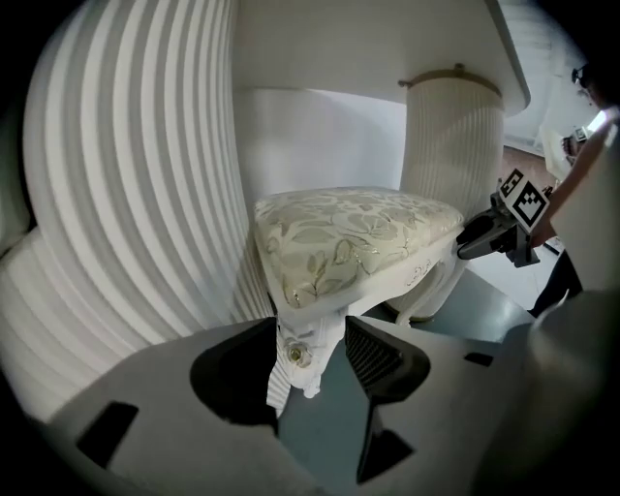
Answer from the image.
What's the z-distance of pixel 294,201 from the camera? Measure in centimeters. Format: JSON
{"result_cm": 17.9}

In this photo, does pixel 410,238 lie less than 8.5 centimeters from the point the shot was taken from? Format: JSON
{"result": false}

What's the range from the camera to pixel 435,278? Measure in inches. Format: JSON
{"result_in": 10.3}

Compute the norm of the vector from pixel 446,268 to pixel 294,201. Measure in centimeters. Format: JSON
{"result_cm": 33.9}

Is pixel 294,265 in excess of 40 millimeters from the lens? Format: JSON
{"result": true}

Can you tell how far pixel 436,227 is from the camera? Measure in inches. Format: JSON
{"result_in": 5.5}

